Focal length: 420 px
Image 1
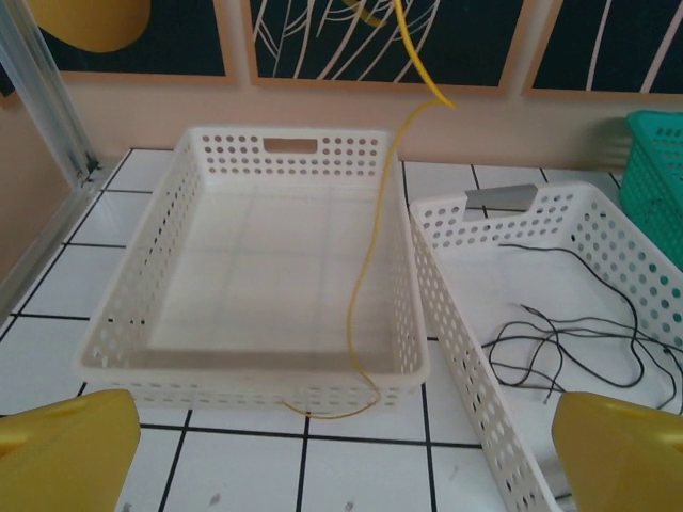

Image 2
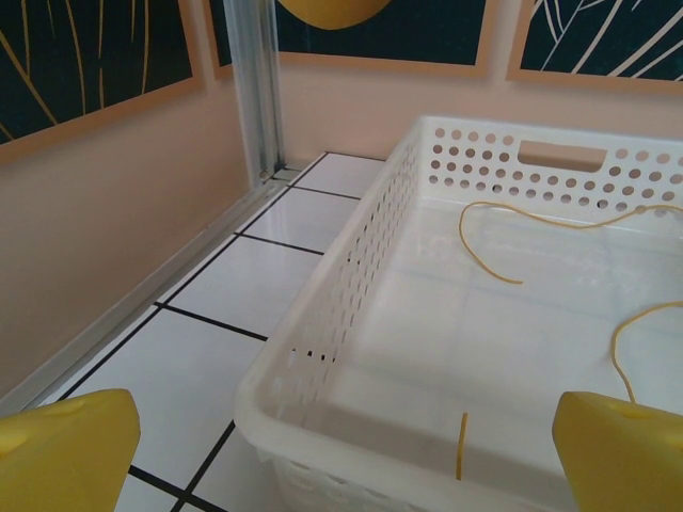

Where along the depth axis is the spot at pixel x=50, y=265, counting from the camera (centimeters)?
30.3
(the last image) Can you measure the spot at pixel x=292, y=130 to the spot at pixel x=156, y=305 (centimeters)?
30.6
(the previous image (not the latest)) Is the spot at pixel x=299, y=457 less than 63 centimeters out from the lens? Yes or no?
yes
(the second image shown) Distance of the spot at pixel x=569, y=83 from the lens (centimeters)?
39.1
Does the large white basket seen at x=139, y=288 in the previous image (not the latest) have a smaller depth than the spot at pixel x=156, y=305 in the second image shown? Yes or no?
no
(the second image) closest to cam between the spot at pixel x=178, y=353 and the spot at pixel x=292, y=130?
spot at pixel x=178, y=353
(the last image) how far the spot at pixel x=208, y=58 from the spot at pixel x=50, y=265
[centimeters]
25.1
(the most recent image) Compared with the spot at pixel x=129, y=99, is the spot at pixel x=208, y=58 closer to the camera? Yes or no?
no
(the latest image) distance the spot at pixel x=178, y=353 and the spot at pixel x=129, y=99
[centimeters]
22.0
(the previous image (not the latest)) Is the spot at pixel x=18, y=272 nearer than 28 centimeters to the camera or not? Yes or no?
no
